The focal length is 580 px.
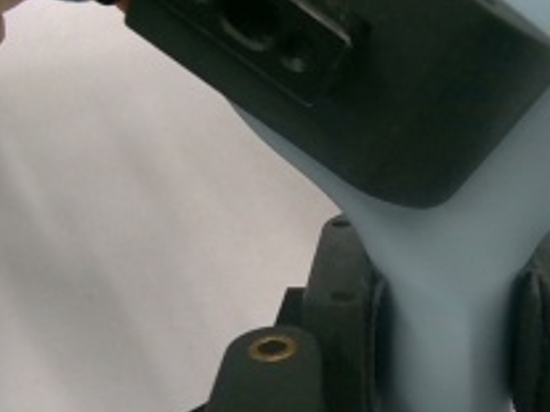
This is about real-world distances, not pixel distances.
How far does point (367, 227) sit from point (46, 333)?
151 millimetres

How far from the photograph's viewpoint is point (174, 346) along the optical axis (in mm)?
191

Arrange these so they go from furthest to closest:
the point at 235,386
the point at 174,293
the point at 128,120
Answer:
1. the point at 128,120
2. the point at 174,293
3. the point at 235,386

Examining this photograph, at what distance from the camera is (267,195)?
0.217 metres

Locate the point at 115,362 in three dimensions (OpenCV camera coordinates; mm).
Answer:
(-49, 50, 192)

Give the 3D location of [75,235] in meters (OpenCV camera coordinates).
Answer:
(-0.068, 0.011, 0.220)

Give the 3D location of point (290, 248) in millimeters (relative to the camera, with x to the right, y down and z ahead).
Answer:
(6, 15, 203)

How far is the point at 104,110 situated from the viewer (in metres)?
0.251

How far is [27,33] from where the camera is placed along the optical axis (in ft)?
0.928

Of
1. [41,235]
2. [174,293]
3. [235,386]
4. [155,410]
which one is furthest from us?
[41,235]

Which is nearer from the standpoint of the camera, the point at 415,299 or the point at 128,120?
the point at 415,299

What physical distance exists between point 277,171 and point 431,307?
145 millimetres

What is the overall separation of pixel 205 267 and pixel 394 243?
13.0 cm

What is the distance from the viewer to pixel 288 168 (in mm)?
222

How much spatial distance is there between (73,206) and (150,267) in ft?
0.134

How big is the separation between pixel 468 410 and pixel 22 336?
162 mm

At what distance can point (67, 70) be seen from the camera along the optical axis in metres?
0.266

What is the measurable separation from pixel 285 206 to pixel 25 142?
4.21 inches

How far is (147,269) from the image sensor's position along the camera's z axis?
0.683 feet

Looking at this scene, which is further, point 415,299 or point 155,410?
point 155,410

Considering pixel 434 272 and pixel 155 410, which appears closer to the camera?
pixel 434 272

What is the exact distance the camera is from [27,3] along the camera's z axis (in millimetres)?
293

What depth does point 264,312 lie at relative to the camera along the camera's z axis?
0.192 meters
